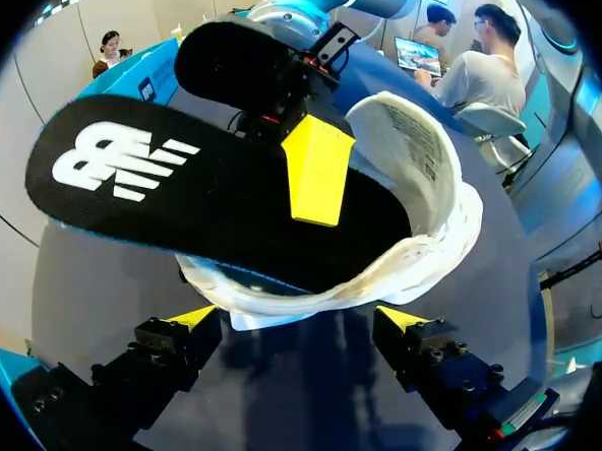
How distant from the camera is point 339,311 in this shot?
18.2cm

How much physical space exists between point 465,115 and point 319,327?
90.0cm

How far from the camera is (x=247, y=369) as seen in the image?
155 mm

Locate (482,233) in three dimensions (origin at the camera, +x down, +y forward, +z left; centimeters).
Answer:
(0.9, 22.1, -25.3)

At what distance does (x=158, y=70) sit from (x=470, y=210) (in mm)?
583

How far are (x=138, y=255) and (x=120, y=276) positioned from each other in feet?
0.130

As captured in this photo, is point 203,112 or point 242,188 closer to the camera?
point 242,188

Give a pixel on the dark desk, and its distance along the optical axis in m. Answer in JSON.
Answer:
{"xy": [315, 396], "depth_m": 0.144}

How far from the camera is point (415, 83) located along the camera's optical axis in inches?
16.64

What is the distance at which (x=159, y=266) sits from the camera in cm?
19.7

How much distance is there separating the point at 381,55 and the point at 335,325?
2.639ft

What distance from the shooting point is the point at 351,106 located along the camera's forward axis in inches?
13.22

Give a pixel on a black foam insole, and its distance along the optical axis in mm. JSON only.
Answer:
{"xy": [209, 193], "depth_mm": 74}

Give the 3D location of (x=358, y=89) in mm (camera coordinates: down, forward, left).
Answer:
(-282, 372, -120)

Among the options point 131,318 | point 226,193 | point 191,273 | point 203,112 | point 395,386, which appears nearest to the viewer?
point 226,193

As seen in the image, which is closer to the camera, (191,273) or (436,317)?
(191,273)

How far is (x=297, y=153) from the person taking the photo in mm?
86

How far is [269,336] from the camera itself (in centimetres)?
17.1

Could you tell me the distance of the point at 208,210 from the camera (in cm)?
7.3
